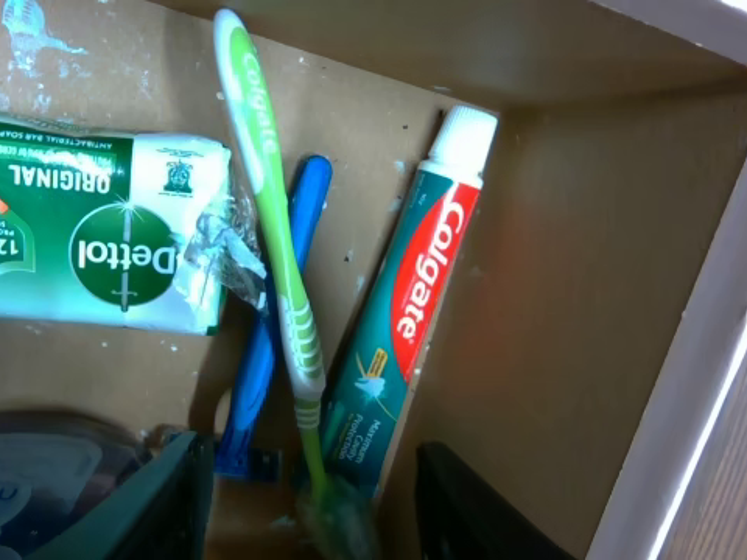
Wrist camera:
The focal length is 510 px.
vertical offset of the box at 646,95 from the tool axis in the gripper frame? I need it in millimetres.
In the tool frame, the vertical correction needed to align with the box at 646,95 is 60 mm up.
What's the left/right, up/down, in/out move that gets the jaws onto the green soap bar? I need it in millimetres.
Head 69 mm left, 31 mm up and 49 mm forward.
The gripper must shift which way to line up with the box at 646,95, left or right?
From what I can see, right.
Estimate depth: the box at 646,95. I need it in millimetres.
Close to 117 mm.
